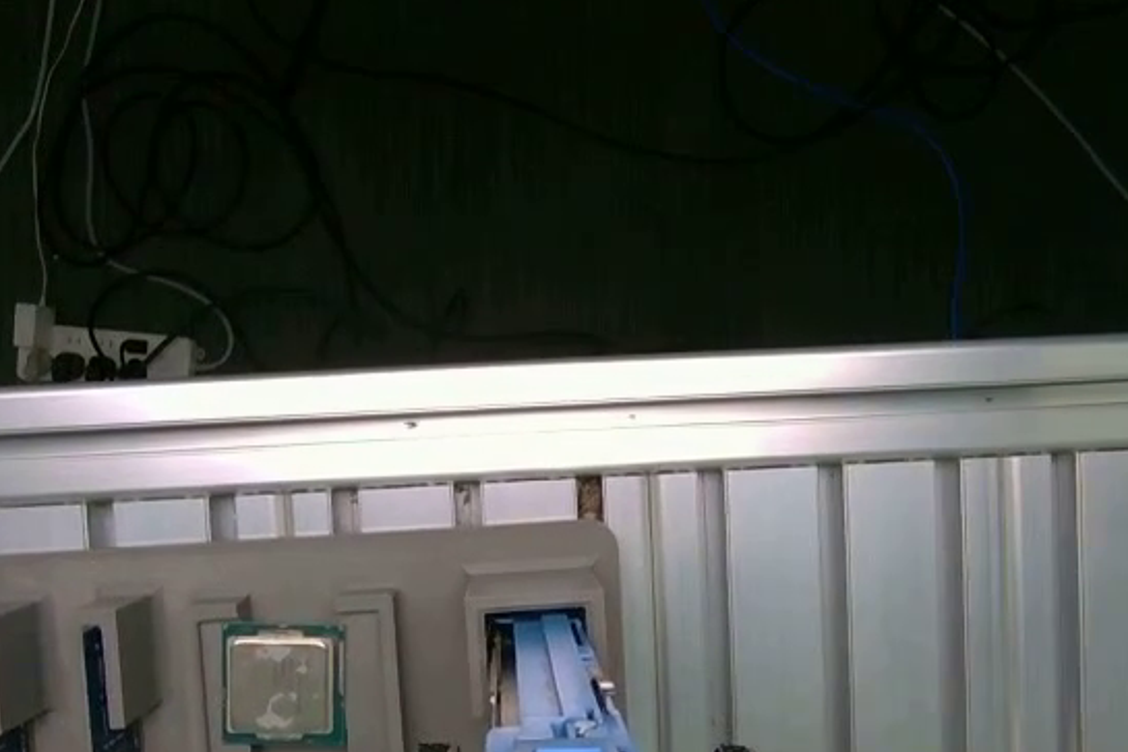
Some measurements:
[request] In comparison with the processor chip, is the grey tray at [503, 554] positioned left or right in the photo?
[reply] right
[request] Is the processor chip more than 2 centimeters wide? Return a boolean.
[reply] true
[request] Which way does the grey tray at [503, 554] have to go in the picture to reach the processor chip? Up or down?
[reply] down
